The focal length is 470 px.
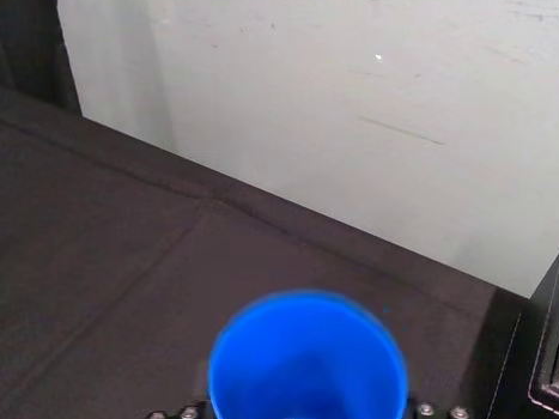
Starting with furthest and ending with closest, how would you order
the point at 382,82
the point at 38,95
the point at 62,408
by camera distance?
the point at 38,95
the point at 382,82
the point at 62,408

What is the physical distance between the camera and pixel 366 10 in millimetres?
572

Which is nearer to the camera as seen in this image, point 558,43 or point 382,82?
point 558,43

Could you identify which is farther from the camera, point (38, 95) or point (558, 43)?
point (38, 95)

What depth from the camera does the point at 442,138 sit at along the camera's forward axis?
61.1 centimetres

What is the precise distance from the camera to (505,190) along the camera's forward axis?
0.60 metres

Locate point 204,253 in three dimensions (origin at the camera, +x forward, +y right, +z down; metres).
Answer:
(0.388, -0.062, 0.036)

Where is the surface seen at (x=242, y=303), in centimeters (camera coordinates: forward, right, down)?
(35.2, -2.8, 7.1)

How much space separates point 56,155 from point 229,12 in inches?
13.26

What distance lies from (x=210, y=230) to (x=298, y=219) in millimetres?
79

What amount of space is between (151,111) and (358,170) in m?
0.42

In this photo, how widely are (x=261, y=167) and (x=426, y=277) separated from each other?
48.0 cm

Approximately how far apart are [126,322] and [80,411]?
0.07 m

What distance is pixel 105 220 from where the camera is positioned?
41.2 centimetres

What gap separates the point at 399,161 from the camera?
2.175 feet

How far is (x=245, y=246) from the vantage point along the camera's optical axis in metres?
0.40

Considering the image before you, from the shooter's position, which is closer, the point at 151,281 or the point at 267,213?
the point at 151,281

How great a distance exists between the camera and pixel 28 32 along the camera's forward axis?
71.8cm

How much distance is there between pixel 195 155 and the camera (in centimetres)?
89.1

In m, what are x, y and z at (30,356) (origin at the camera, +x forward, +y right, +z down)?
(0.310, -0.168, 0.099)

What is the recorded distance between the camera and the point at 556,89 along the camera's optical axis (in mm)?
510

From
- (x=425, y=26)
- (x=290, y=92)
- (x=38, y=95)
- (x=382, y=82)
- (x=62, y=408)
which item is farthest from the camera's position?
(x=38, y=95)

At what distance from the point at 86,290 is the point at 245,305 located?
0.12 metres
